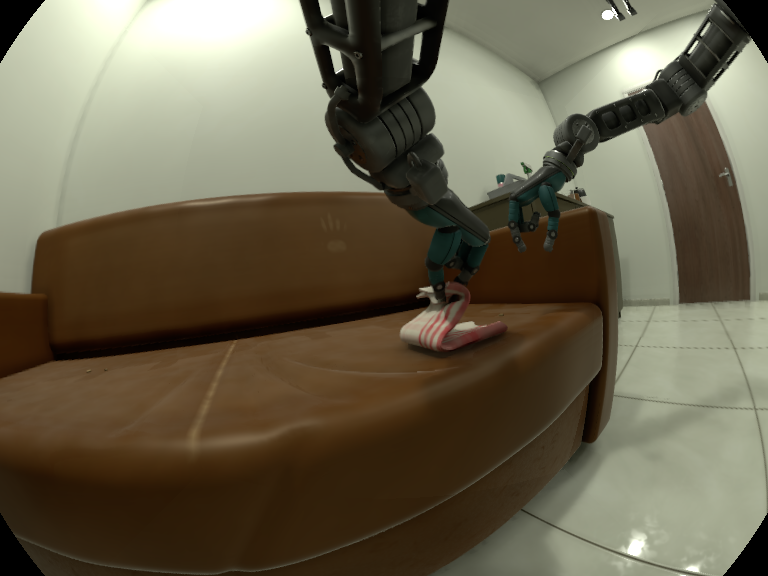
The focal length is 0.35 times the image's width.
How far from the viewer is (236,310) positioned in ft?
2.026

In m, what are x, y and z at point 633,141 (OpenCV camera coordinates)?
(2.288, -1.344, 1.422)

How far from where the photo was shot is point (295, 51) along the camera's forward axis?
904 millimetres

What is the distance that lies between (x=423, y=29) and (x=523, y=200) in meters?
0.350

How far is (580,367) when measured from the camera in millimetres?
342

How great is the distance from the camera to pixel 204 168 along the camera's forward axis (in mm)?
753

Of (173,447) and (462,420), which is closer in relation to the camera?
(173,447)

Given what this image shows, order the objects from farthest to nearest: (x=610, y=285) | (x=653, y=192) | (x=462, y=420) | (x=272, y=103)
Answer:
(x=653, y=192) > (x=272, y=103) > (x=610, y=285) > (x=462, y=420)

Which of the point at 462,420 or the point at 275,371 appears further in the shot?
the point at 275,371

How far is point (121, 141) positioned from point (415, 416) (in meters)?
1.304

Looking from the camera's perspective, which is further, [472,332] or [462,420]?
[472,332]

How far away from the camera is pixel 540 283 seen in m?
0.552

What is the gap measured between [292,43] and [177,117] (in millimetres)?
695

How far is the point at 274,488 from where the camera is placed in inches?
5.63

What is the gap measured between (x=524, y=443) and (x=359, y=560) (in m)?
0.244

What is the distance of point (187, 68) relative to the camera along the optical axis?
0.669 meters

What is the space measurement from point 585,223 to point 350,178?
861 millimetres

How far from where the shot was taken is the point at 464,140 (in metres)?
1.350

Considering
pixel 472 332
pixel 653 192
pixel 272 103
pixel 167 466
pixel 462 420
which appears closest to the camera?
pixel 167 466

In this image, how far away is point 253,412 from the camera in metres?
0.194

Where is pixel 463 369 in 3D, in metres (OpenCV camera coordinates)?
(0.078, 0.079, 0.246)

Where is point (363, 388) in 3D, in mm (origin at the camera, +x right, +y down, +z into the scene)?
(-18, 91, 230)

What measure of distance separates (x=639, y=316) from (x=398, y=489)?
2310 millimetres
